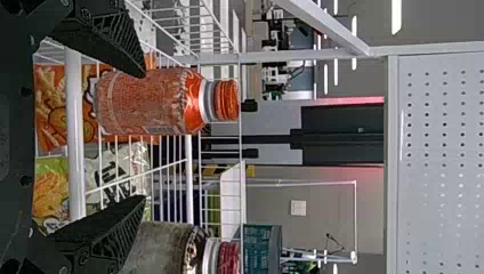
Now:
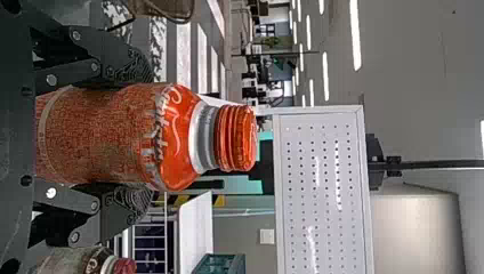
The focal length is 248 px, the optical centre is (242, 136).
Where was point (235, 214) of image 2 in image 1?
[267, 184]
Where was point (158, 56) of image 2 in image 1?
[181, 17]
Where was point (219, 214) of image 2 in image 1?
[251, 184]
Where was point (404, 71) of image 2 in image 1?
[459, 31]
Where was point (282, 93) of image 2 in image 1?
[303, 62]
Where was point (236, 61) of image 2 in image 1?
[257, 26]
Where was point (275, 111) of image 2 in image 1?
[393, 50]
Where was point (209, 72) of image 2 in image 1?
[231, 38]
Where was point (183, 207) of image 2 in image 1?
[223, 176]
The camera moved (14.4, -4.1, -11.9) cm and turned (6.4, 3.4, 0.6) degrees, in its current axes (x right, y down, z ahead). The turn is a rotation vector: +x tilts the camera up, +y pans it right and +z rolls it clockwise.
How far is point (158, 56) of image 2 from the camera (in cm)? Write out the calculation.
Same point in image 1: (181, 17)
Lens distortion: small
With the camera's turn undone = (181, 17) rotated by (-6.4, -3.4, -0.6) degrees = (167, 49)
Parallax in x = 167 − 158 = 9 px, too small to triangulate
Depth ≈ 275.6 cm
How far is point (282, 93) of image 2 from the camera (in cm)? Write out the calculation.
Same point in image 1: (303, 62)
Lens distortion: small
With the camera's turn undone = (303, 62) rotated by (-6.4, -3.4, -0.6) degrees = (286, 92)
Parallax in x = 286 − 282 = 4 px, too small to triangulate
Depth ≈ 849.3 cm
